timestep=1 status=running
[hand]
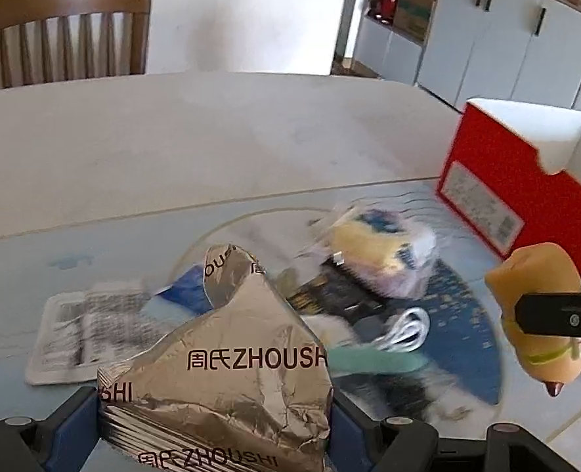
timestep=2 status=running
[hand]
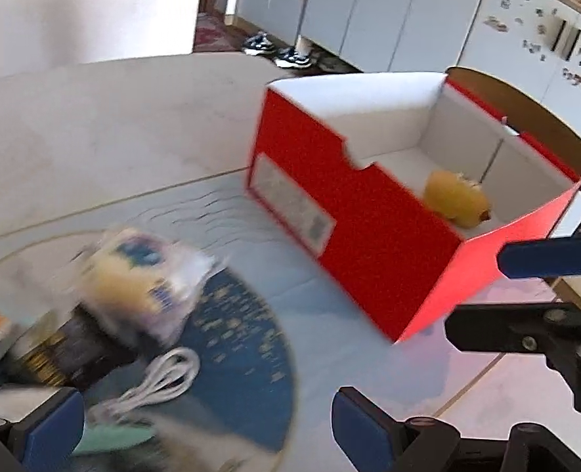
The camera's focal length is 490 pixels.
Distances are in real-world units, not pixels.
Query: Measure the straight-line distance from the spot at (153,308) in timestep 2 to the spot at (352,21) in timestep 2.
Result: Approx. 2.406 meters
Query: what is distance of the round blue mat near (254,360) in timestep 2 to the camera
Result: Approx. 0.320 meters
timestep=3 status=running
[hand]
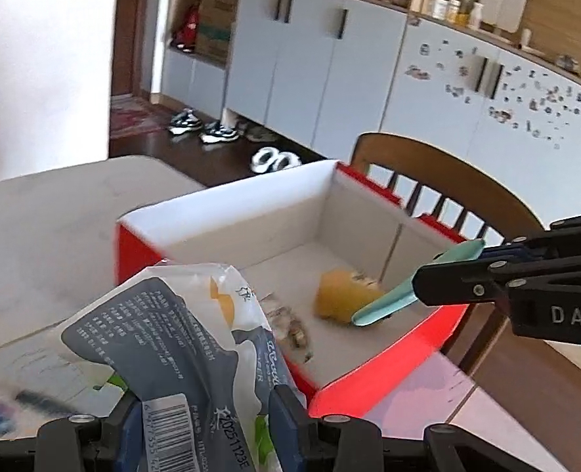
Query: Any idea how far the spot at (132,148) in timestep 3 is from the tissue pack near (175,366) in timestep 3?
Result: Approx. 2.541 meters
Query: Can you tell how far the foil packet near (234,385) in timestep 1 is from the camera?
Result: Approx. 0.134 meters
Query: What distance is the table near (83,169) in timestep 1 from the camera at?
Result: Approx. 0.411 meters
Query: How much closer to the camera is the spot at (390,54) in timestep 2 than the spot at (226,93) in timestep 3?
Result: 0.440 meters
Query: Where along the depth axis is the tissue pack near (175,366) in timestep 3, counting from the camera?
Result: Approx. 0.143 meters
